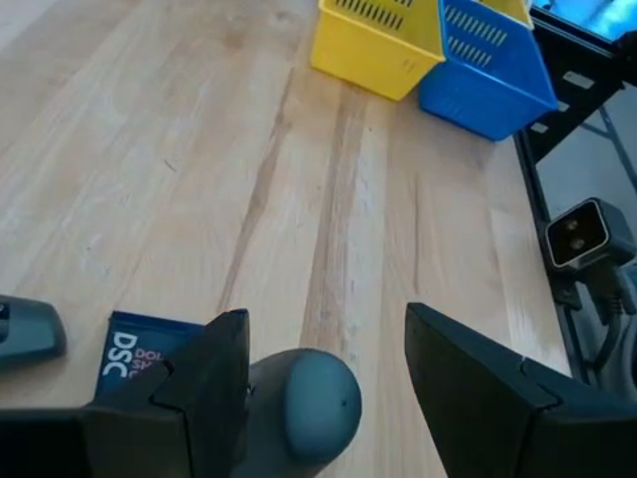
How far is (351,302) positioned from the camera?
10.49 inches

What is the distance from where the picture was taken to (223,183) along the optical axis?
0.280 m

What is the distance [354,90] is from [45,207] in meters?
0.290

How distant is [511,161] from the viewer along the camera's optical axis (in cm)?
44.8

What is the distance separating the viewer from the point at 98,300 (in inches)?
8.05

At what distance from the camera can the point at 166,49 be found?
1.108 ft

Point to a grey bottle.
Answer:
[308, 405]

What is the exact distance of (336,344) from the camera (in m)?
0.245

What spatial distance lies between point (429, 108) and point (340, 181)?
151 mm

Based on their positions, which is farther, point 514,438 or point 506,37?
point 506,37

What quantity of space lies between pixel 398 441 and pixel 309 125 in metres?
0.241

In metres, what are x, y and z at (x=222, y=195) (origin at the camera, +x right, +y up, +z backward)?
(-0.062, 0.028, -0.274)

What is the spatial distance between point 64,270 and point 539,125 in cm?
74.2

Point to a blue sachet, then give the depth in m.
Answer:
[142, 352], 0.192 m

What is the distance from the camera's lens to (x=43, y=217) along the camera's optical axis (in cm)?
21.7

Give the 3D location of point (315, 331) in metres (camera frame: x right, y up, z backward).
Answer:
(-0.002, -0.052, -0.244)

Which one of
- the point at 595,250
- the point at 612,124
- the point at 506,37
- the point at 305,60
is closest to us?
the point at 595,250

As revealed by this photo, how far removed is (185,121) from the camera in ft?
0.984

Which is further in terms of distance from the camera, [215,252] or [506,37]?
[506,37]
